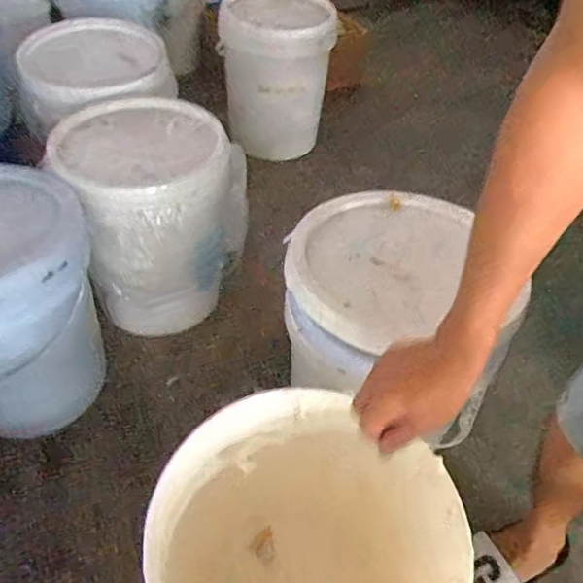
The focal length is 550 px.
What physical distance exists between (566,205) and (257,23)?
1121mm

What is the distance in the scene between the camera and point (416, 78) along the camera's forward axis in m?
2.041

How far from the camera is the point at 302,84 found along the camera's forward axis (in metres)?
1.460

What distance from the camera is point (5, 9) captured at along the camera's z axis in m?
1.381

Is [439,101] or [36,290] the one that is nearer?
[36,290]

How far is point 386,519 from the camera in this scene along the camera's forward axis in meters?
0.698

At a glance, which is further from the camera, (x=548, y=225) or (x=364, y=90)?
(x=364, y=90)

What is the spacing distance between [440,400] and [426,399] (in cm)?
1.3

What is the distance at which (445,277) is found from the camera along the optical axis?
71.8 centimetres

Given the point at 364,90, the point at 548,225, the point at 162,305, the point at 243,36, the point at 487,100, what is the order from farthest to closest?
the point at 487,100, the point at 364,90, the point at 243,36, the point at 162,305, the point at 548,225

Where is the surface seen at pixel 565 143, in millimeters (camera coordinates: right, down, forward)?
(201, -109, 401)

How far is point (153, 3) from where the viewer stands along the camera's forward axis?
1678 mm

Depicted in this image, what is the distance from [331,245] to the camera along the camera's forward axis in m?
0.755

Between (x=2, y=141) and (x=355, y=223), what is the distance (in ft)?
3.500

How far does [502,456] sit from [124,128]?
907 mm

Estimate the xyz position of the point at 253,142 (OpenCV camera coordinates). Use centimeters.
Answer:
(-11.3, -43.9, 160.4)

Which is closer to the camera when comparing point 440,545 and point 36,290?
point 440,545

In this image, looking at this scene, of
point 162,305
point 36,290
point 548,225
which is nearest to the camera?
point 548,225

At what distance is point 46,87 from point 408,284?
83.2 centimetres

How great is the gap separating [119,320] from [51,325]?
0.280m

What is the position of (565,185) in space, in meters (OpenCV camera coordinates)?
(0.210, -0.081, 0.417)

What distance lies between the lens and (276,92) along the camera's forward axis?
146.4 centimetres

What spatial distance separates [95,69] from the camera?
1315 mm
